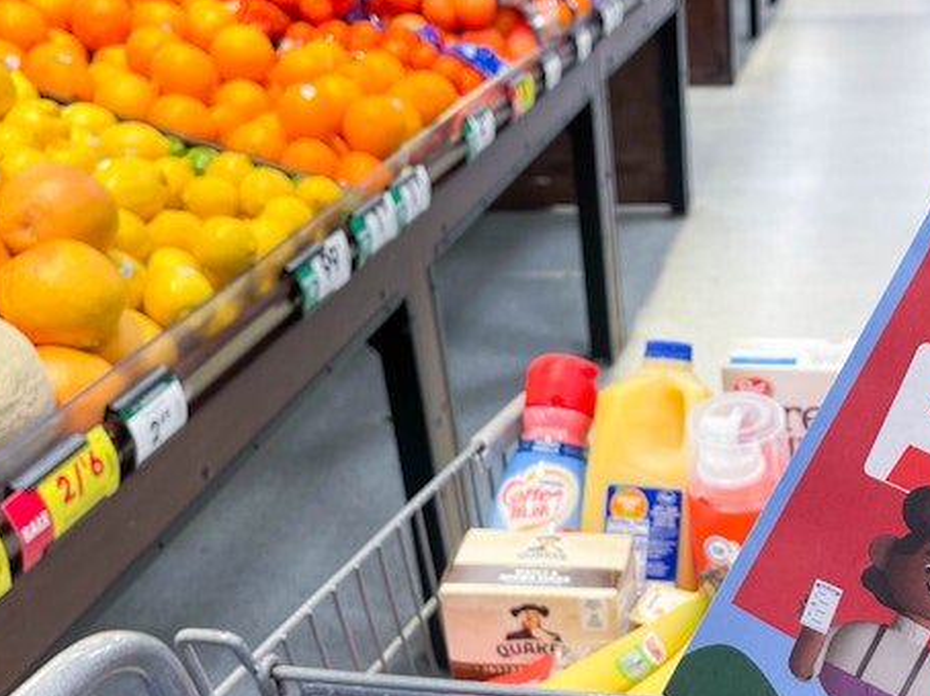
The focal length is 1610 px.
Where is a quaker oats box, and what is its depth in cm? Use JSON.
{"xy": [533, 598], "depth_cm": 115.8}
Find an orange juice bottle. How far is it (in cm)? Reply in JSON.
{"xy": [646, 461], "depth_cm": 134.3}
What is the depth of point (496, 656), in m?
1.181
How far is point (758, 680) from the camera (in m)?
0.774
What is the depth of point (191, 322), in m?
1.439
